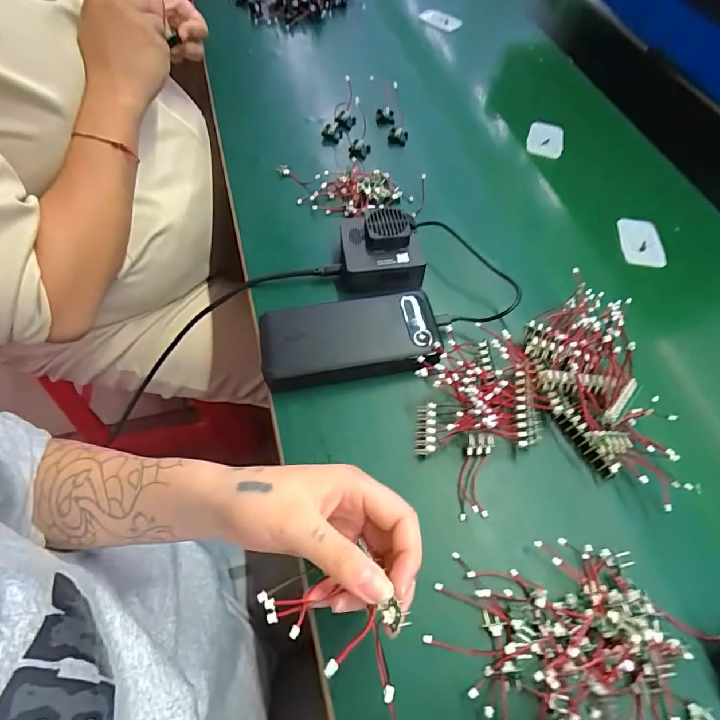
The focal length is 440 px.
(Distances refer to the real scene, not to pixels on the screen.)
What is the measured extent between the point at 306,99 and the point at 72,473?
703mm

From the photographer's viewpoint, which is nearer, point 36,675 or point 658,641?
point 36,675

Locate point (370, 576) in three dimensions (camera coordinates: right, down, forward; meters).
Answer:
(0.005, 0.110, 0.222)

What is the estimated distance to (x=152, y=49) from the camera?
18.70 inches

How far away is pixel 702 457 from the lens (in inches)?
27.85

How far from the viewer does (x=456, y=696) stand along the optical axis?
0.27 meters

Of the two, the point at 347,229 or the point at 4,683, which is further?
the point at 347,229

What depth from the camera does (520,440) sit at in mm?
344

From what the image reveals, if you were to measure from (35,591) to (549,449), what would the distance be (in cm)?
35.3

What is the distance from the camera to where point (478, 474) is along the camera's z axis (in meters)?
0.35

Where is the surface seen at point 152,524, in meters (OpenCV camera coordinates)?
(-0.137, 0.109, 0.292)

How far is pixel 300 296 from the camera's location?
465 mm

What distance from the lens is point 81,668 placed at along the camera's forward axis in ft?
0.73

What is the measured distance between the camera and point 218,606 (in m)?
0.38

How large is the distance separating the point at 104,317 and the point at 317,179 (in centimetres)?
31.3

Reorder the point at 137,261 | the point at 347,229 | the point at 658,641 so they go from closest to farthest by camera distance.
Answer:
the point at 658,641 → the point at 347,229 → the point at 137,261

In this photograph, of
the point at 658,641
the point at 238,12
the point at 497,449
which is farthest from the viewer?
the point at 238,12

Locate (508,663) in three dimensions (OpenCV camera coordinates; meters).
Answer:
(0.095, 0.195, 0.278)

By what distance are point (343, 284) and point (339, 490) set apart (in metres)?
0.24

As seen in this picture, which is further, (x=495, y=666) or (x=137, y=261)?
(x=137, y=261)

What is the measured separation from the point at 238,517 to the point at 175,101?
581 mm

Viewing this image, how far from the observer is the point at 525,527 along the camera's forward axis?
1.099 feet

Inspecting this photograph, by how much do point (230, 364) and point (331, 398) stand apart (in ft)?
0.92
